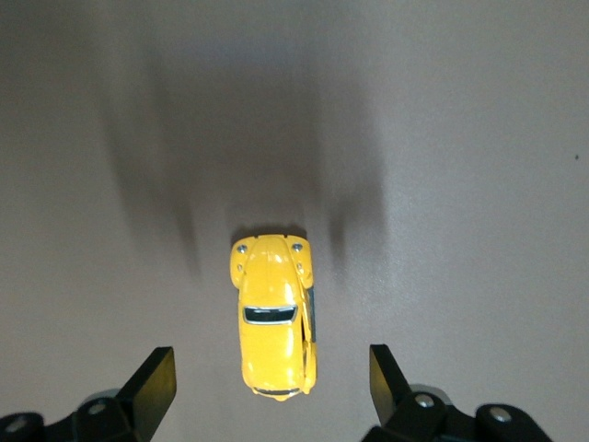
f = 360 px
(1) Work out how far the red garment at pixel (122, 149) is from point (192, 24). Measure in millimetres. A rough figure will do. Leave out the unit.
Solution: No red garment visible.
